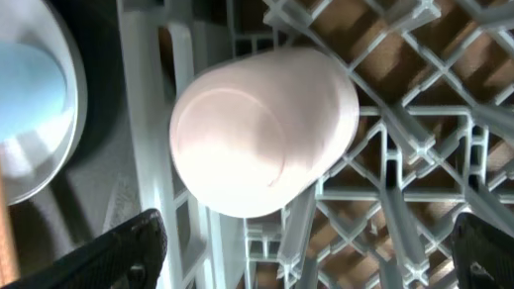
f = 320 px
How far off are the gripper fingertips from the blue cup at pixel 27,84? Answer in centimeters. That's about 20.3 cm.
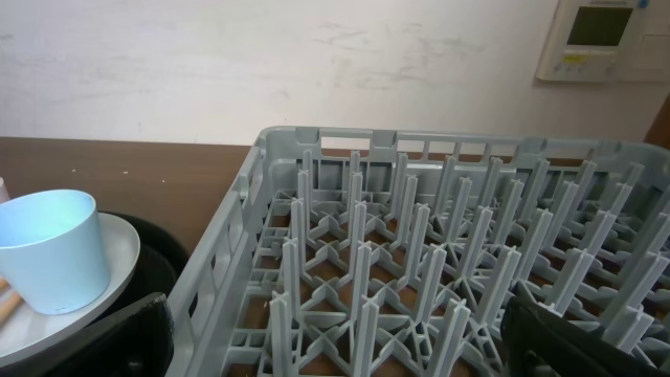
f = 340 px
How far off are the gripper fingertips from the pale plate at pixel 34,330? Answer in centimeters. That's about 30.8 cm.
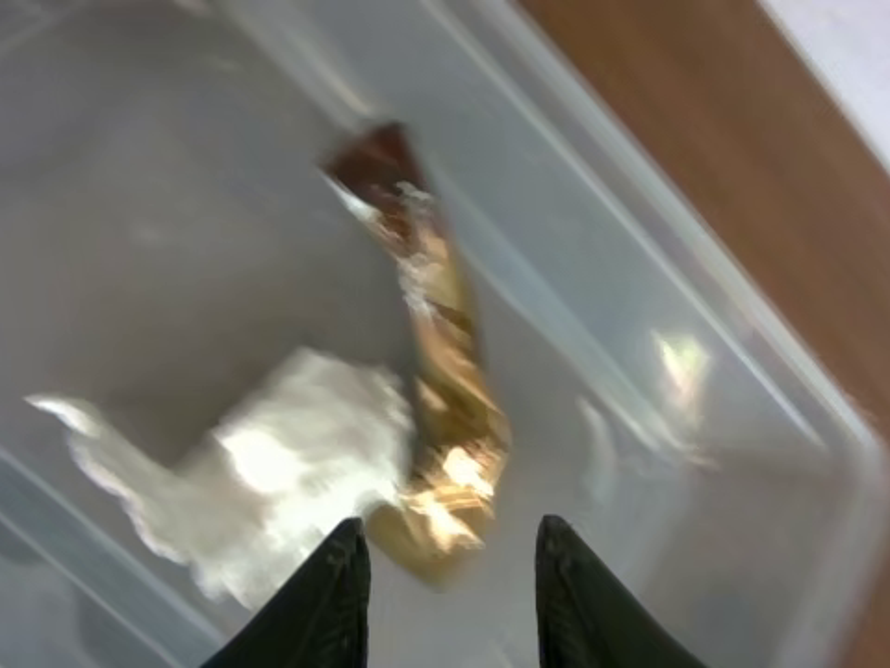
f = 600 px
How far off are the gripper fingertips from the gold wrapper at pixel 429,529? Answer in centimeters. That's about 11.5 cm.
